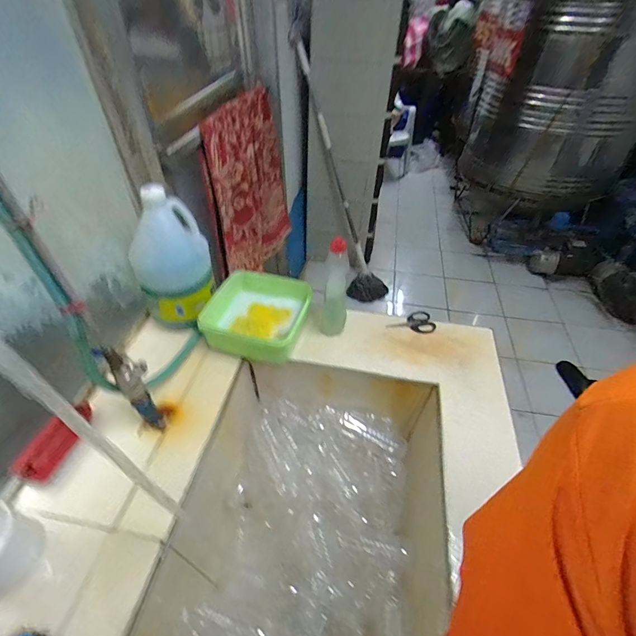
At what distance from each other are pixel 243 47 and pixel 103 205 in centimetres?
105.9

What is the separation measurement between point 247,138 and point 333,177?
102.0cm

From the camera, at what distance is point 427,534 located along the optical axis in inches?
28.25

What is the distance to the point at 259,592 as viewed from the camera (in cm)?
68.3

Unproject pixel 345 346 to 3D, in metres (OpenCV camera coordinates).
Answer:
(0.059, 0.061, 0.784)

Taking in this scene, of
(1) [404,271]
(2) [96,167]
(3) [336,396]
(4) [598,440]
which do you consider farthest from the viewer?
(1) [404,271]

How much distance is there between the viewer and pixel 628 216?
218.4cm

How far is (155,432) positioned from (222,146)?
2.679ft

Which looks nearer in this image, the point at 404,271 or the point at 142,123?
the point at 142,123

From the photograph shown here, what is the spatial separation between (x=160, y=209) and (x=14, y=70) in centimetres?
24.9

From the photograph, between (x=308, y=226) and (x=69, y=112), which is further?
(x=308, y=226)

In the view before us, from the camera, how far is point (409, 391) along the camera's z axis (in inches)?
29.12

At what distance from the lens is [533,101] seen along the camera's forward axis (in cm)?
222.4

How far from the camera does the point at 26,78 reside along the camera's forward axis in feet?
1.662

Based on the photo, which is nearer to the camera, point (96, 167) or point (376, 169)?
point (96, 167)

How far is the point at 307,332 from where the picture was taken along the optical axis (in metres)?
0.805

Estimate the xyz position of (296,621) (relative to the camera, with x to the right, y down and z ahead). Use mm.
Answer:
(-39, 553, 660)

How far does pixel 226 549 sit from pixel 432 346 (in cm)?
59.5

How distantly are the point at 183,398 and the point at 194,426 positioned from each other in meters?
0.067

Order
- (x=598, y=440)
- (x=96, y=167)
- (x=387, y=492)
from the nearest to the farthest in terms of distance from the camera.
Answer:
(x=598, y=440)
(x=96, y=167)
(x=387, y=492)

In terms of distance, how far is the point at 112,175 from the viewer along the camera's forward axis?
0.676 meters

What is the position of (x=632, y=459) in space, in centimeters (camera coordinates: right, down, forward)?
(13.6, 6.1, 15.7)

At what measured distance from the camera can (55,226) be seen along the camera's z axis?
1.851 feet
